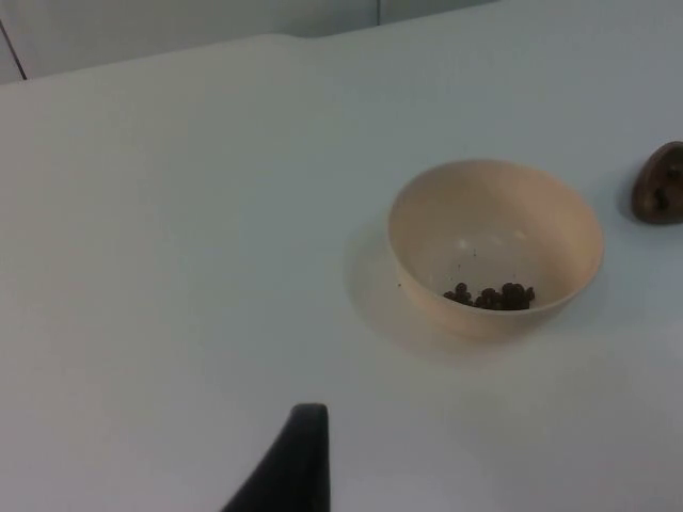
<question>will need to grip the bowl, how wide is it
[A] 4 centimetres [B] 14 centimetres [C] 7 centimetres</question>
<answer>[B] 14 centimetres</answer>
<question>What's the distance from my viewpoint to the bowl?
[A] 24 centimetres [B] 52 centimetres</question>
<answer>[B] 52 centimetres</answer>
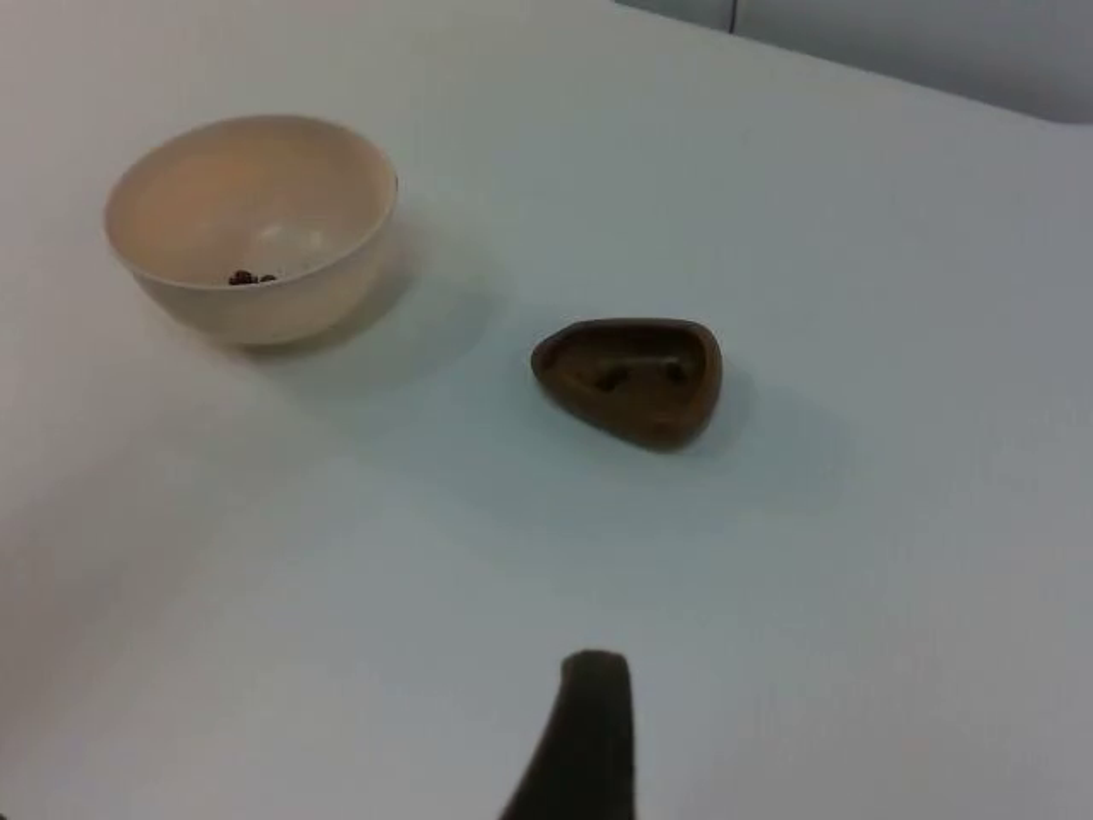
<question>will need to grip the cup, how wide is it
[A] 39 centimetres [B] 4 centimetres [C] 19 centimetres [D] 9 centimetres</question>
<answer>[D] 9 centimetres</answer>
<question>What's the distance from my viewpoint to the cup?
[A] 53 centimetres [B] 26 centimetres</question>
<answer>[A] 53 centimetres</answer>
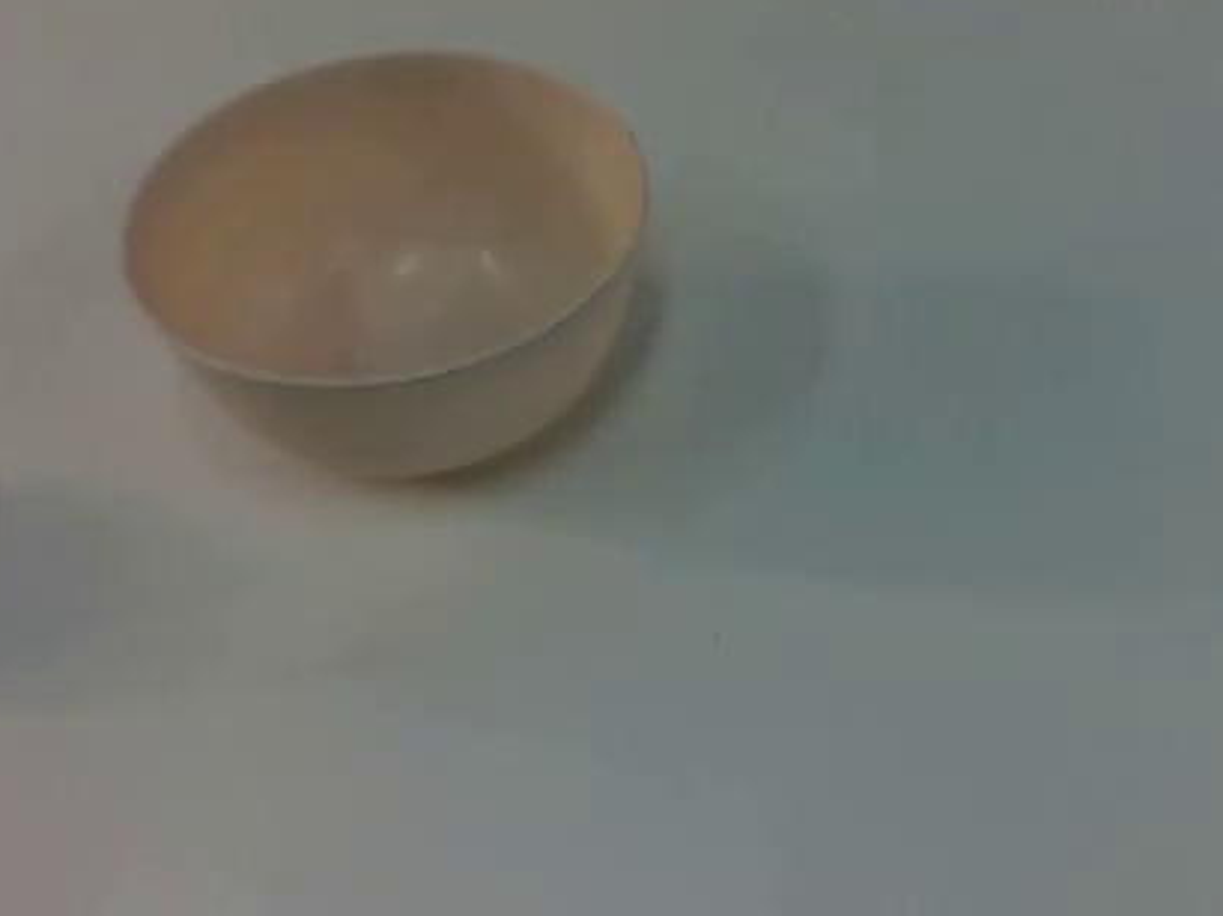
<question>What's the distance from my viewpoint to the bowl?
[A] 58 centimetres [B] 105 centimetres [C] 33 centimetres [D] 18 centimetres</question>
<answer>[A] 58 centimetres</answer>
